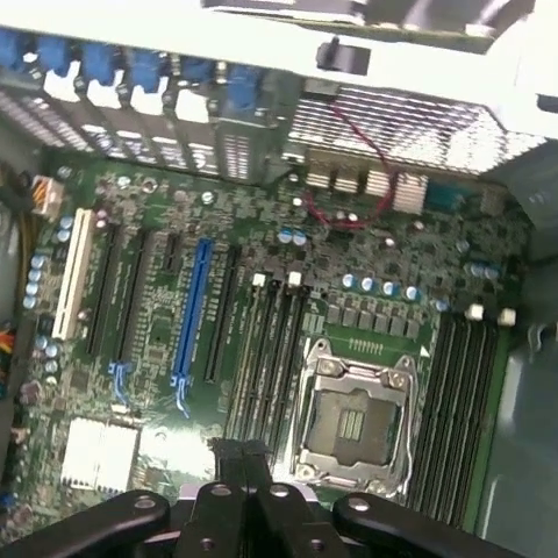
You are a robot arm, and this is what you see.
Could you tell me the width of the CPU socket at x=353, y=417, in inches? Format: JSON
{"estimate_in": 2.9}
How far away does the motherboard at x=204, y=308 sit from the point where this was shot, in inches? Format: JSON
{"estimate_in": 12.1}
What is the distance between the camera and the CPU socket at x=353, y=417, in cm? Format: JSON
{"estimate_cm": 29.7}
